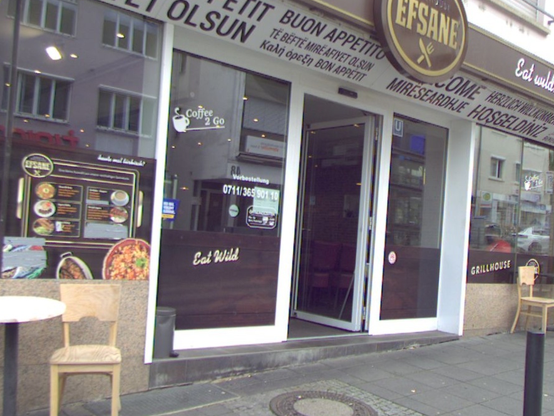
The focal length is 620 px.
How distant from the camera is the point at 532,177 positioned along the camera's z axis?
8.38 m

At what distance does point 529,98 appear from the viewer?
7254 mm

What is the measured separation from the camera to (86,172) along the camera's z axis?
4.28 metres

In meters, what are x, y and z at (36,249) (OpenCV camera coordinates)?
(-1.57, 0.26, 4.09)

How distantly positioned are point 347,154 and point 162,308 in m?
7.86

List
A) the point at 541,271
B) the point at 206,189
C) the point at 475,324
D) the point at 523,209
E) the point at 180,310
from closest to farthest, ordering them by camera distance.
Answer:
the point at 180,310
the point at 475,324
the point at 541,271
the point at 523,209
the point at 206,189

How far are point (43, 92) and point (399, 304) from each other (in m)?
5.09

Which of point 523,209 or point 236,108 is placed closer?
point 236,108

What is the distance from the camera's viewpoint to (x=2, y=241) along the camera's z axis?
396cm

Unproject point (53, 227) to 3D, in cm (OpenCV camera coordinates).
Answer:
(-149, 12, 416)

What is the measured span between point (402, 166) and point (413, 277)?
4.26m

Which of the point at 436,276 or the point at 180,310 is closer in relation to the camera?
the point at 180,310

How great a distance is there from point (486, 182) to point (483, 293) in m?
2.78

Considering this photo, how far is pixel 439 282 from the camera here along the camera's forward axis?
7373mm

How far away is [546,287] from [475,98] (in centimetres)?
312

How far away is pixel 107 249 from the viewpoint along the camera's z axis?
4382 mm

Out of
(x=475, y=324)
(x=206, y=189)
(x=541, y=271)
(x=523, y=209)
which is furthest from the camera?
(x=206, y=189)

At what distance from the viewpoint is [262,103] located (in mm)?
8188

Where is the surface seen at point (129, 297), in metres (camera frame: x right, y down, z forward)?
(-1.06, 0.62, 4.47)

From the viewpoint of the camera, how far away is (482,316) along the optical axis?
746 centimetres

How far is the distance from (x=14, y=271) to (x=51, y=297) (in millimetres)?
308

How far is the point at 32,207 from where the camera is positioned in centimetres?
407

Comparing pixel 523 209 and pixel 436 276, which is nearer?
pixel 436 276
